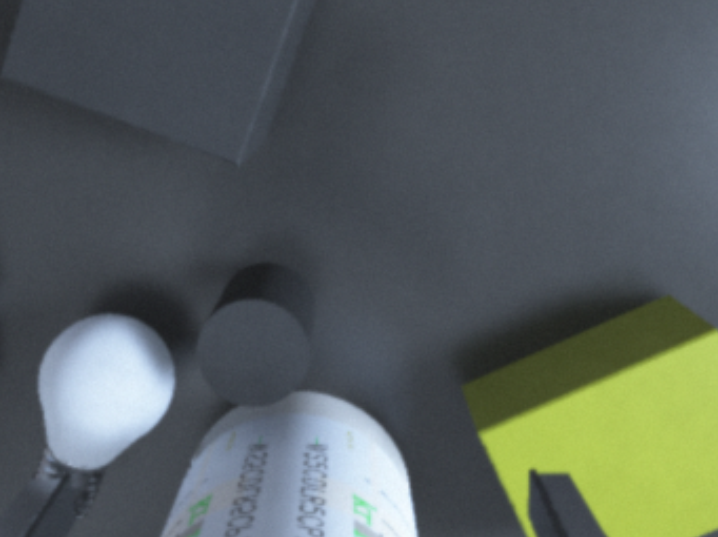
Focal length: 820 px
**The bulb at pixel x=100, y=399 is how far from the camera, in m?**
0.192 m

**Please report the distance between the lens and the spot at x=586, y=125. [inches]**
8.3 in

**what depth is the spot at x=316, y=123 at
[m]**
0.210 m

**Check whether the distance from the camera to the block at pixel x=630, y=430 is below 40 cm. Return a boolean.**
true

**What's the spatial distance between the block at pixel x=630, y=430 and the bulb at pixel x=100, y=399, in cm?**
12.5 cm

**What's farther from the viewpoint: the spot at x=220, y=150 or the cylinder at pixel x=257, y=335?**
the cylinder at pixel x=257, y=335

